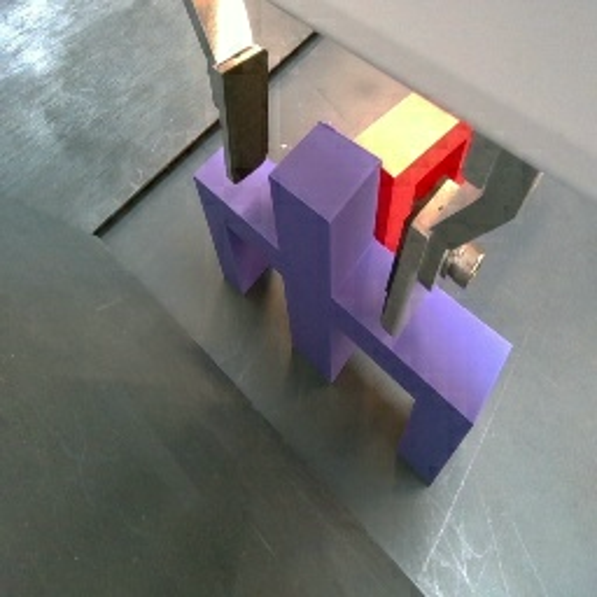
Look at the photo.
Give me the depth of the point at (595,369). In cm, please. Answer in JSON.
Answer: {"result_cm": 19.8}
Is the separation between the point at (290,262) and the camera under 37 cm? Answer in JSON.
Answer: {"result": true}
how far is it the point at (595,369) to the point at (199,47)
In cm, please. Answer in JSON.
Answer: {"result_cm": 32.4}
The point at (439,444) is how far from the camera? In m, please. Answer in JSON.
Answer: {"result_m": 0.149}
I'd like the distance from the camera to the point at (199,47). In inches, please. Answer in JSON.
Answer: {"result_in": 11.9}
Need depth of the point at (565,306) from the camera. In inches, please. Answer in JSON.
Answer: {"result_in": 8.5}
